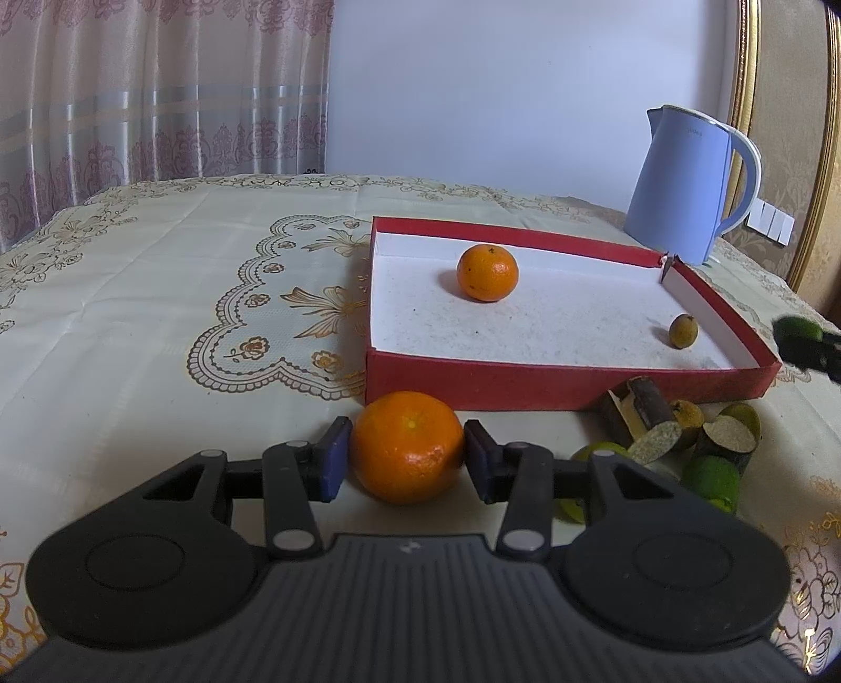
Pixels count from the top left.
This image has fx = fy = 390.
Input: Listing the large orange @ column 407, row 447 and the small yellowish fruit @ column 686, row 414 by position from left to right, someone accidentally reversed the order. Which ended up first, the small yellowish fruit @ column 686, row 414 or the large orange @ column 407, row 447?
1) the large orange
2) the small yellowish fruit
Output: 2) the small yellowish fruit
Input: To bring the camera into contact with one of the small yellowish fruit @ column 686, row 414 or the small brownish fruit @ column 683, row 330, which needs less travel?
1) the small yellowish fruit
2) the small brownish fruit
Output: 1) the small yellowish fruit
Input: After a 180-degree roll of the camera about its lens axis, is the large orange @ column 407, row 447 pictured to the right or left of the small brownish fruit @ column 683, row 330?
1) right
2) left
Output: 1) right
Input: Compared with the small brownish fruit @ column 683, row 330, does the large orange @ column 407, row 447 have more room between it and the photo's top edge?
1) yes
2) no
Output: 1) yes
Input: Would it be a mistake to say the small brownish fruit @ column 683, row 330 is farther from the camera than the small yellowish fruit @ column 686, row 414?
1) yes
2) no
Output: 2) no
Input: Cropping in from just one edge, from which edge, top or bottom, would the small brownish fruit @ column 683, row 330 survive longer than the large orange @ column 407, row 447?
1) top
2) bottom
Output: 2) bottom
